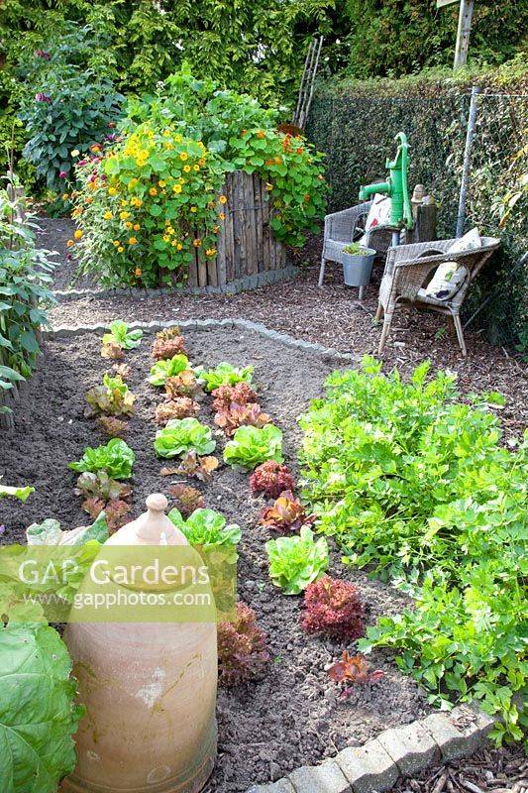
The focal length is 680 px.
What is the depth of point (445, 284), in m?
5.148
